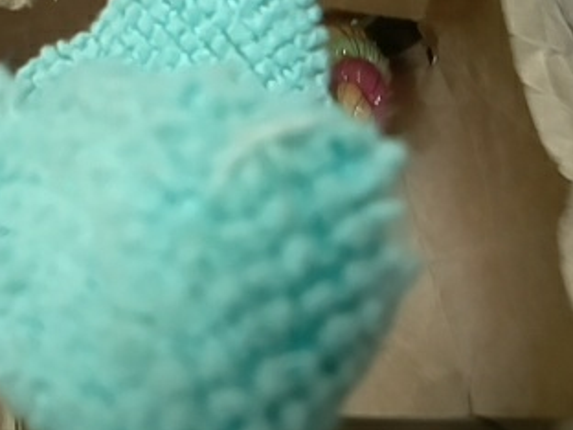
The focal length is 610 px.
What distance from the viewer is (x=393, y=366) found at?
223mm

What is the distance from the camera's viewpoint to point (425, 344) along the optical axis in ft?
0.739

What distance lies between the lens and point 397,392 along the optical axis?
220 millimetres

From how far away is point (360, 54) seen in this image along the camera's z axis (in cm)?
21.3
